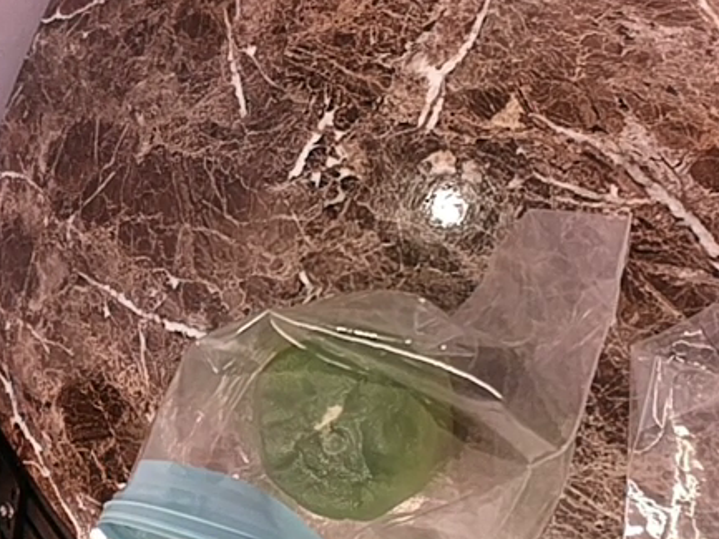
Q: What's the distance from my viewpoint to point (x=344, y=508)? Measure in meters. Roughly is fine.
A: Roughly 0.17 meters
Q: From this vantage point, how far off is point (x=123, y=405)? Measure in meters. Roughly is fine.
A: Roughly 0.33 meters
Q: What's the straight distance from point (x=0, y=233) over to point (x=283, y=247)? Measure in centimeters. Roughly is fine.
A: Roughly 35 centimeters
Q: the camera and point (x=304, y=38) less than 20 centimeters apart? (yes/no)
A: No
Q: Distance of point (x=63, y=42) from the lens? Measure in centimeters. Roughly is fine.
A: Roughly 44 centimeters
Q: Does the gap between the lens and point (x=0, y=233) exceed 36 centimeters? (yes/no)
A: Yes
